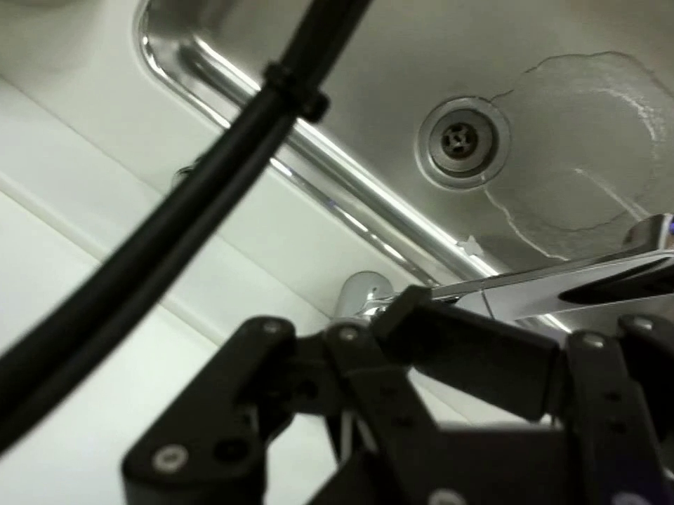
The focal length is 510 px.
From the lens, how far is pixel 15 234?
0.379 meters

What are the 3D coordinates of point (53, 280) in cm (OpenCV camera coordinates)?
(-20.8, 2.1, 37.0)

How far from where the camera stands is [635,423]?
0.088 metres

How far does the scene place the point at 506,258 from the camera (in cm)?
69.6

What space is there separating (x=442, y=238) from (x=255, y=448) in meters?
0.600

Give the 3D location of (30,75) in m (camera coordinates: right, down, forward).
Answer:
(-0.320, -0.185, 0.527)

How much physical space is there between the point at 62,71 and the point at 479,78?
0.470m

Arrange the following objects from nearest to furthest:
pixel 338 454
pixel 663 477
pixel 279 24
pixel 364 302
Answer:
pixel 663 477 → pixel 338 454 → pixel 364 302 → pixel 279 24

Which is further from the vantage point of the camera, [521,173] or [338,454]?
[521,173]

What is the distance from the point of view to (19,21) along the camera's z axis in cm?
51.0

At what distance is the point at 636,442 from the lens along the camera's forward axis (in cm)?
8.2

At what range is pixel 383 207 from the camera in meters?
0.648

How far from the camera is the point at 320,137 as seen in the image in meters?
0.642

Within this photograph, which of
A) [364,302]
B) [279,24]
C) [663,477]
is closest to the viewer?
[663,477]

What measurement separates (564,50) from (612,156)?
5.64 inches

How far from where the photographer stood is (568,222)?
2.216ft

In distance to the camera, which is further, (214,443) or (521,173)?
(521,173)

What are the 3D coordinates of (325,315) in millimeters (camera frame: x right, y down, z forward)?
(-14, 72, 582)

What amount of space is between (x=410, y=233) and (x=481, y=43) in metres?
0.238

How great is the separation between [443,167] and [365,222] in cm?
15.6

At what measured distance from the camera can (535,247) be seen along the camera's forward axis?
27.11 inches

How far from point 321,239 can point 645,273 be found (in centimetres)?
29.9

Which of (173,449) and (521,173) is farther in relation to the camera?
(521,173)
